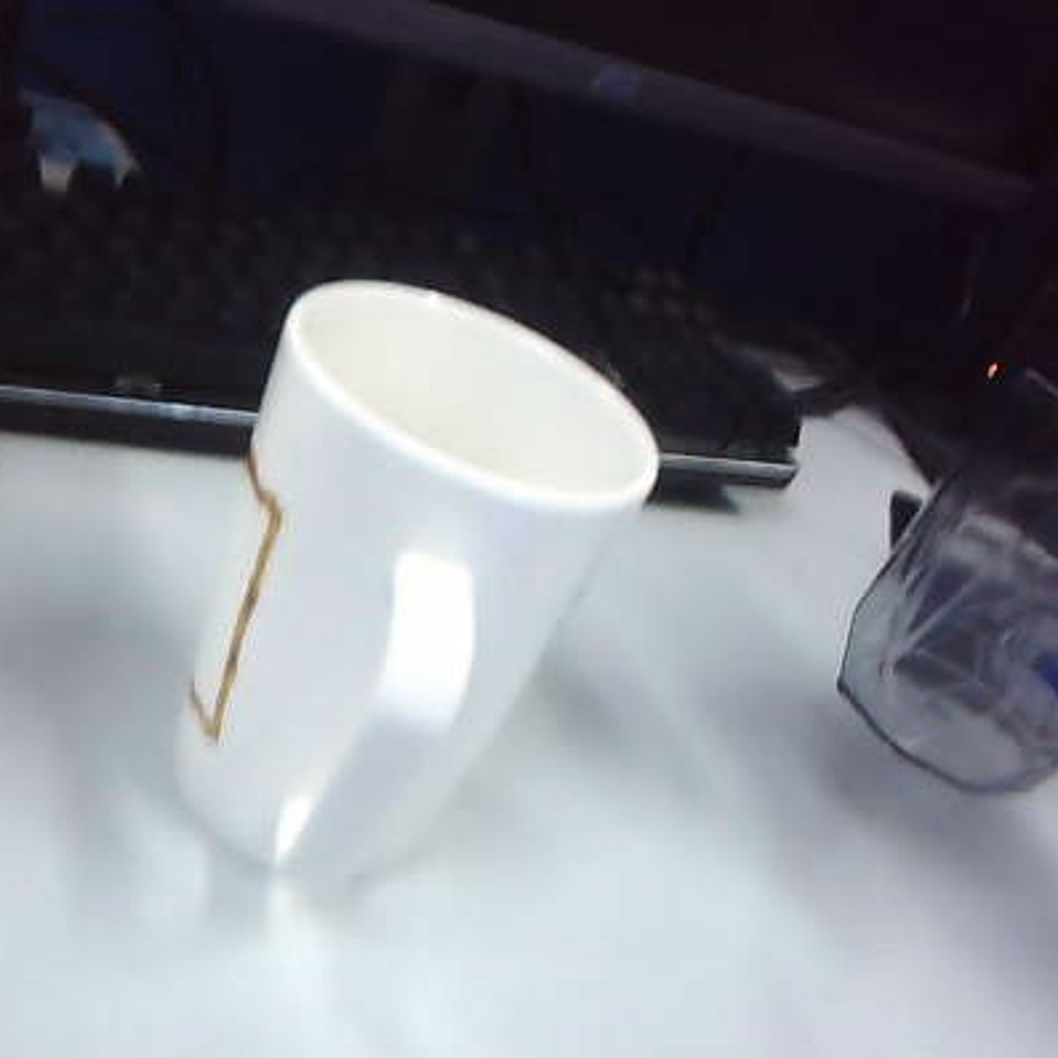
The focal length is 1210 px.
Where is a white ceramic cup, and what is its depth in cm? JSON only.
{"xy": [446, 467], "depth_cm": 21.8}
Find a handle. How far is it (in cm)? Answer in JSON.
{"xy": [329, 824], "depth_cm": 24.5}
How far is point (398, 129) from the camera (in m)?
0.556
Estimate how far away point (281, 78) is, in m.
0.561
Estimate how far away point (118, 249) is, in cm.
43.9
